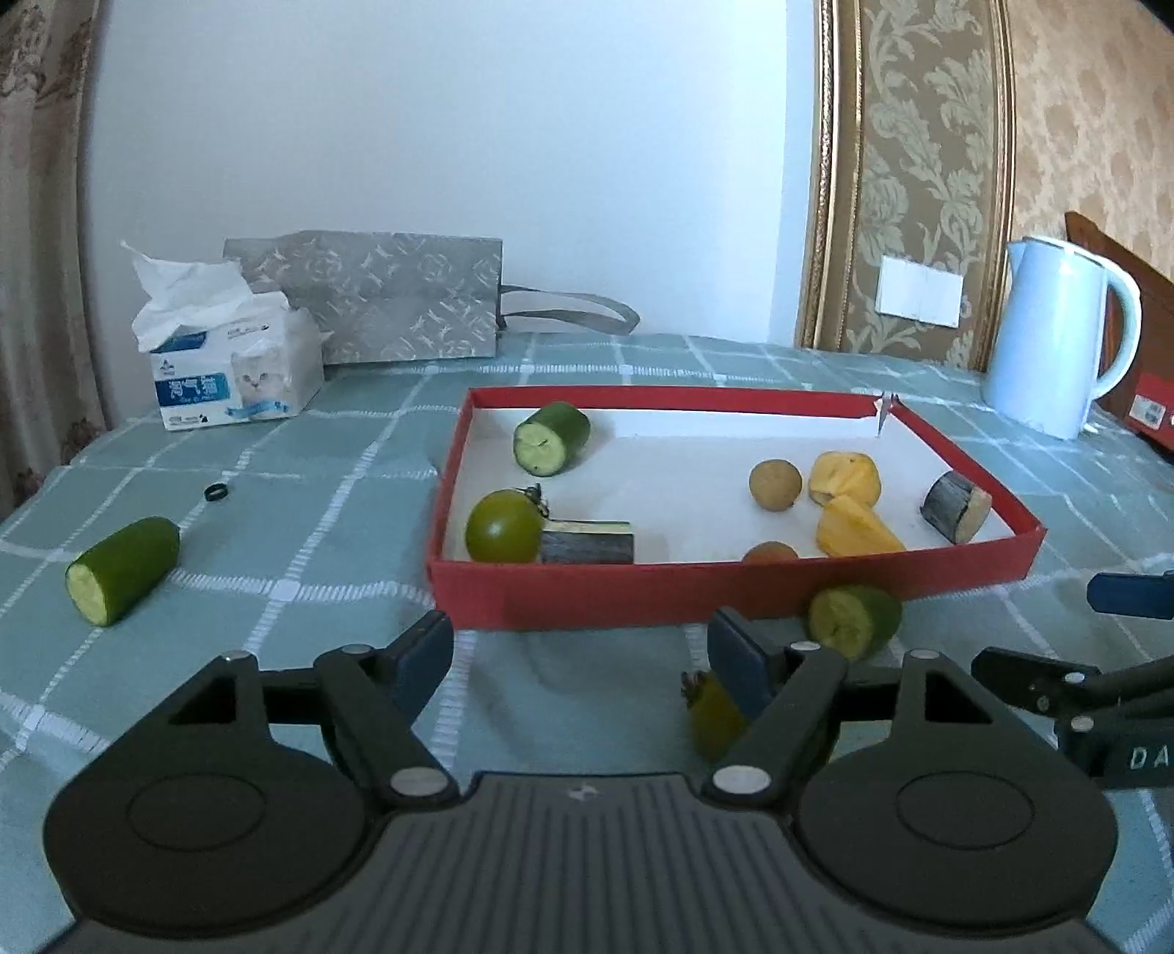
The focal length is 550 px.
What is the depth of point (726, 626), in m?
0.125
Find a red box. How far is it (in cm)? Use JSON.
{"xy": [478, 594], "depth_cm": 19.5}
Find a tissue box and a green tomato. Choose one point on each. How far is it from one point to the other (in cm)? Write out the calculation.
Tissue box: pixel (250, 369), depth ~ 35.5 cm
Green tomato: pixel (503, 531), depth ~ 21.9 cm
Gap across the image ~ 24.5 cm
Depth gap = 35.5 - 21.9 = 13.6 cm
Distance = sqrt(gap across the image**2 + depth gap**2) = sqrt(24.5**2 + 13.6**2) = 28.0 cm
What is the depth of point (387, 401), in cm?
41.7
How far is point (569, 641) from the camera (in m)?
0.204
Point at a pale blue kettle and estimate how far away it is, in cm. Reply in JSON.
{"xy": [1045, 362], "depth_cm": 45.9}
